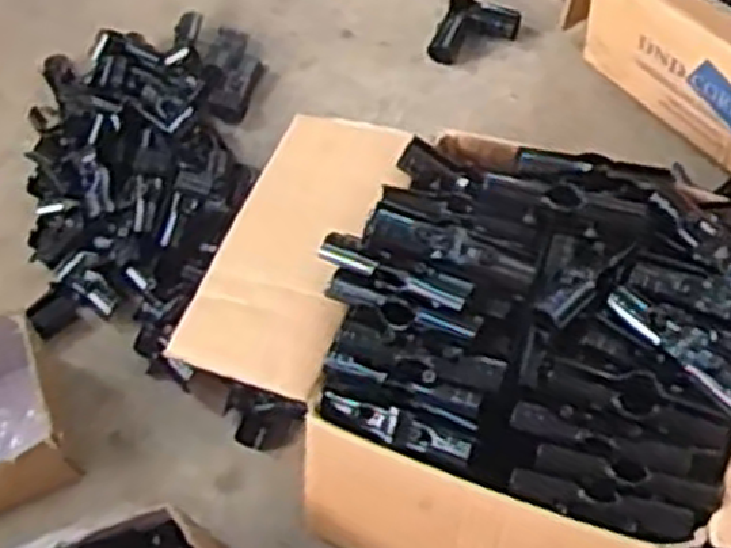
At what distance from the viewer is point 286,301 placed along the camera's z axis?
0.850 meters

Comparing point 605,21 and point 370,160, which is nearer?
point 370,160

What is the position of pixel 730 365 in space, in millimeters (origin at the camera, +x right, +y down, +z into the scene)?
(265, 67, 744)

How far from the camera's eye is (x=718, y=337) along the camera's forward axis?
0.760m

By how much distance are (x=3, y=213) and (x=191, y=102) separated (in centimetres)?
23.4

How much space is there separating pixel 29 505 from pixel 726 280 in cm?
63.7

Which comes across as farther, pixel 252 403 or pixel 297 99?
pixel 297 99

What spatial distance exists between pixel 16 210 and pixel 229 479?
0.393m

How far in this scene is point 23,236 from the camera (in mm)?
1094

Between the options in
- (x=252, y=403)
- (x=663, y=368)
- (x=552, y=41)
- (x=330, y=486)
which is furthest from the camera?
(x=552, y=41)

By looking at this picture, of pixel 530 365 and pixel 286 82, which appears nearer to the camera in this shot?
pixel 530 365

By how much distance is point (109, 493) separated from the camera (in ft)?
3.143

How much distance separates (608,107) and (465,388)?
43.3cm

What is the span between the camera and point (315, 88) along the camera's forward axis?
1141 mm

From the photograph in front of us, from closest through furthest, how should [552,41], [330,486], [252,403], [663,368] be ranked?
[663,368] → [330,486] → [252,403] → [552,41]

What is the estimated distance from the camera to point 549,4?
1.161 meters

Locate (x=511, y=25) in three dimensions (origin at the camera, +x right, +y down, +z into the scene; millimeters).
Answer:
(161, -274, 1125)

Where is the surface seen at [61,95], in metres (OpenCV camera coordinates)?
(-0.326, -0.192, 1.123)

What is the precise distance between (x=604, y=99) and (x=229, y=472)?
21.19 inches

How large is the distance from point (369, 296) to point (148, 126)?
0.389 meters

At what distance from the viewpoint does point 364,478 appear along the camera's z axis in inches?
32.25

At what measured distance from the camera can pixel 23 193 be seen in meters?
1.126

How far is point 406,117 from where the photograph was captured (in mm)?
1106
